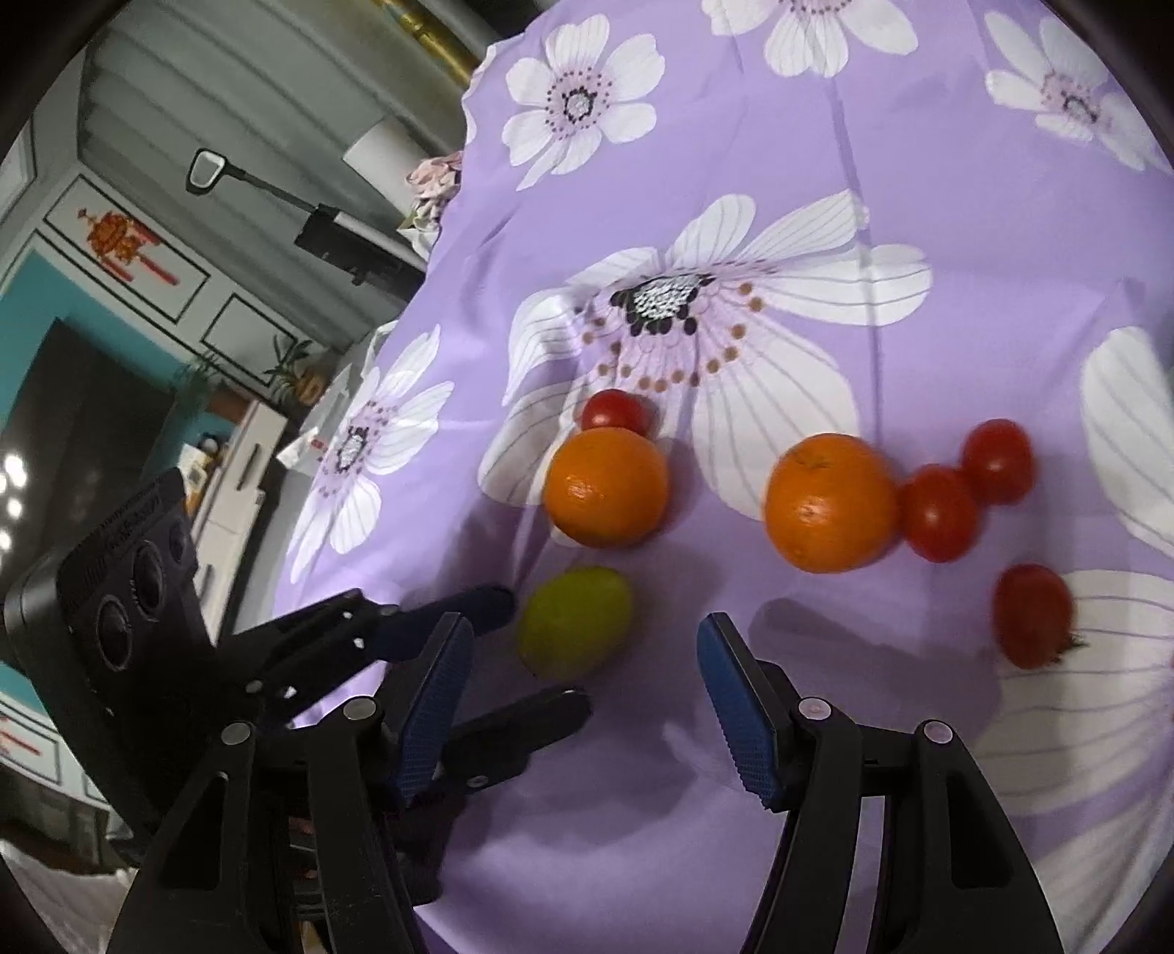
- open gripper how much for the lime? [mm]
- Approx. 45mm.
